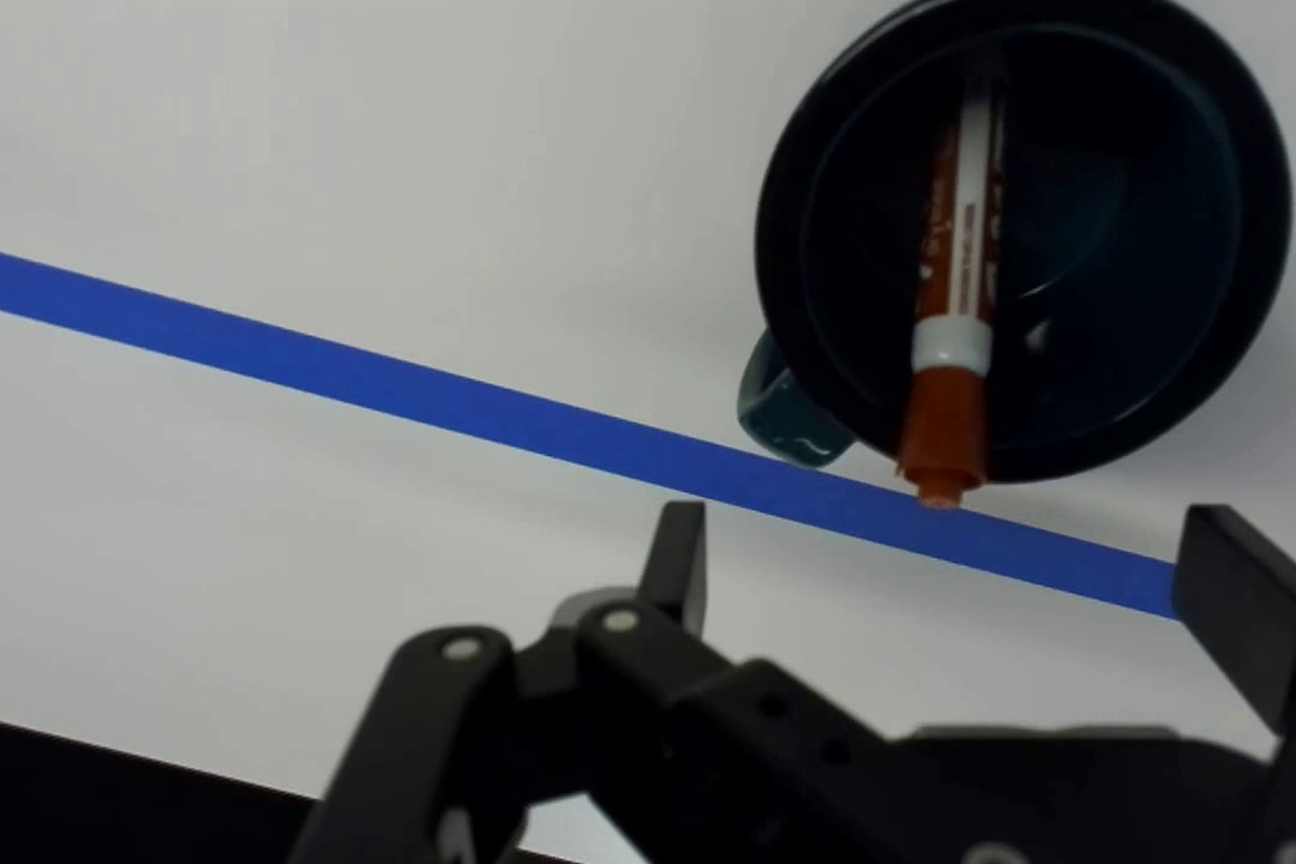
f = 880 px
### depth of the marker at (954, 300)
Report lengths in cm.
19.2cm

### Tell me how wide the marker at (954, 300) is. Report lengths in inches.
0.7in

